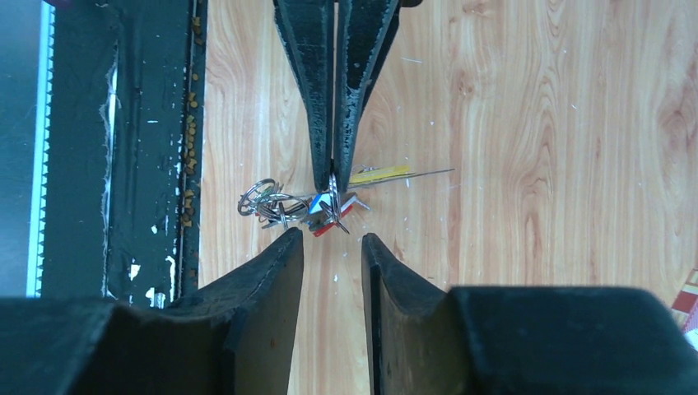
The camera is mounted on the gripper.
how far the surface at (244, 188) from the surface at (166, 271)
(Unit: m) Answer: Roughly 0.110 m in a straight line.
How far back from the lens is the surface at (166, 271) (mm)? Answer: The depth is 345 mm.
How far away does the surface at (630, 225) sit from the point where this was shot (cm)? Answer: About 41.7 cm from the camera.
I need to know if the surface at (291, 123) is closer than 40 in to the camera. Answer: yep
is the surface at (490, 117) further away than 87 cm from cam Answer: nope
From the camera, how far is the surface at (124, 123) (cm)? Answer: That's 33.7 cm.
